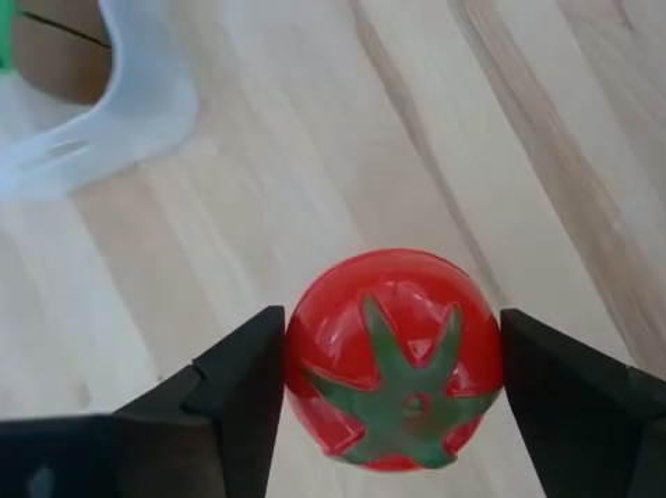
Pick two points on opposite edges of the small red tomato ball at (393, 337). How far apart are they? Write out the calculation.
Actual size ~ 4.9 cm
Endpoints: (393, 249), (393, 470)
Apparent size = 470 - 249 = 221 px
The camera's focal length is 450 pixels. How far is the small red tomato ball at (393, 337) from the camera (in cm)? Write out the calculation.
Distance = focal length * actual size / apparent size = 450 * 4.9 / 221 = 10.0 cm
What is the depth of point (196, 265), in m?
0.254
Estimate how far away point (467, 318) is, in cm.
9.7
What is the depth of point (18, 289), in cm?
27.0
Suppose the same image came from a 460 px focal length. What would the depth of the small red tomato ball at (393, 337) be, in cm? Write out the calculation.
Distance = focal length * actual size / apparent size = 460 * 4.9 / 221 = 10.2 cm
